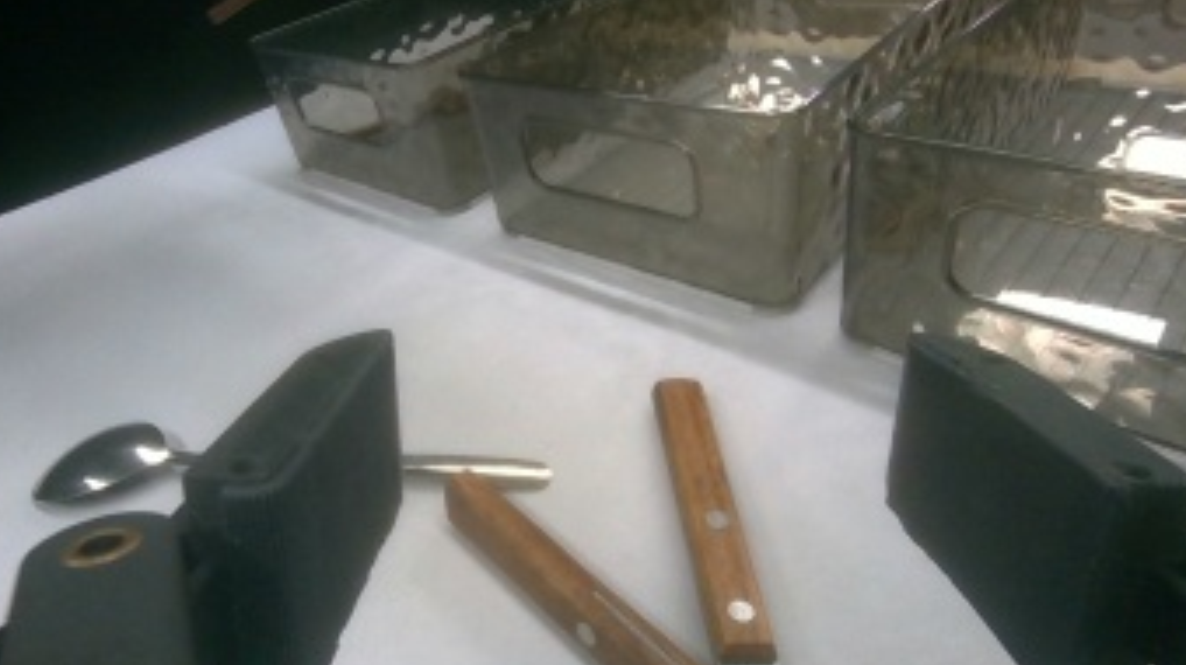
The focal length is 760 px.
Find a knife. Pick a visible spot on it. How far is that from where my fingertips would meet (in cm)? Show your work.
Where the fingertips would meet: at (636, 370), depth ≈ 11.2 cm
Knife: at (739, 628), depth ≈ 16.4 cm
Ahead = object depth − fingertip depth = 16.4 − 11.2 = 5.2 cm
Right of the fingertips ≈ 2.7 cm
Down from the fingertips ≈ 5.9 cm
Straight-line distance = √(ahead² + right² + down²) = √(5.2² + 2.7² + 5.9²) = 8.3 cm
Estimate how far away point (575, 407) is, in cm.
25.5
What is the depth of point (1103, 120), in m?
0.358
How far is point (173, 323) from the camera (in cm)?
33.8
